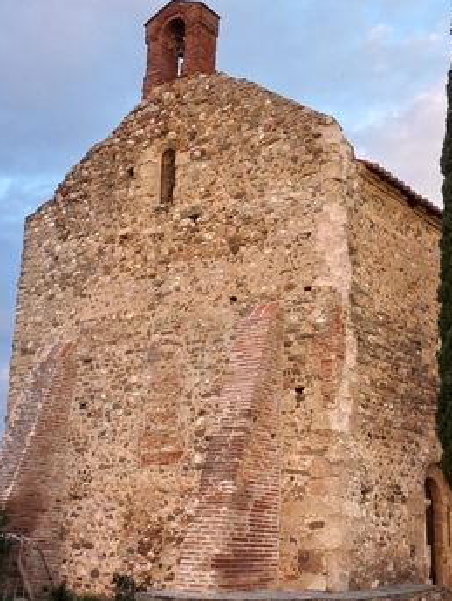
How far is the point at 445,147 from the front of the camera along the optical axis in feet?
43.5

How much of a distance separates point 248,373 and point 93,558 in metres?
4.51

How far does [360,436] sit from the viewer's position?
12530mm

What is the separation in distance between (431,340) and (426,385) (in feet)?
3.11

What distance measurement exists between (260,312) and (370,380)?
2.06 meters

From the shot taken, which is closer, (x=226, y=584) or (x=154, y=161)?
(x=226, y=584)

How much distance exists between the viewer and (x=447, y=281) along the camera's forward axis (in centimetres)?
1262

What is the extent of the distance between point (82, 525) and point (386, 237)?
7268 millimetres

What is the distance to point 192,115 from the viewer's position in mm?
15274

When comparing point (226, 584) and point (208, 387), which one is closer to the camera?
point (226, 584)

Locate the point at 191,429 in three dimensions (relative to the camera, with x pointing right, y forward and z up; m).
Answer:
(-0.57, 13.32, -2.11)

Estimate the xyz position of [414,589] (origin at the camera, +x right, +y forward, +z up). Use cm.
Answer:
(278, 1209, -428)

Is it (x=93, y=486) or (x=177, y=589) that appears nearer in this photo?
(x=177, y=589)

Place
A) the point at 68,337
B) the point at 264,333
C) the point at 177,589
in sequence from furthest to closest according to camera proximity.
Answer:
the point at 68,337 > the point at 264,333 > the point at 177,589

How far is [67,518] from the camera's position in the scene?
567 inches

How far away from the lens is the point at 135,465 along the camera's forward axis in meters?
13.8

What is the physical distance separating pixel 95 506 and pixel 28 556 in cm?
135

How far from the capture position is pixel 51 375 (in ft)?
49.1

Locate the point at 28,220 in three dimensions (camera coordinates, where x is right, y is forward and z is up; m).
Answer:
(-4.23, 17.46, 1.72)

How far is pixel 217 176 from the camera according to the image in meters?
14.6

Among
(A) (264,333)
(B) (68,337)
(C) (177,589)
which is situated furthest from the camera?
(B) (68,337)

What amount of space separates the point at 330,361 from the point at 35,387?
5814mm

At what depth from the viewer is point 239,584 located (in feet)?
35.8
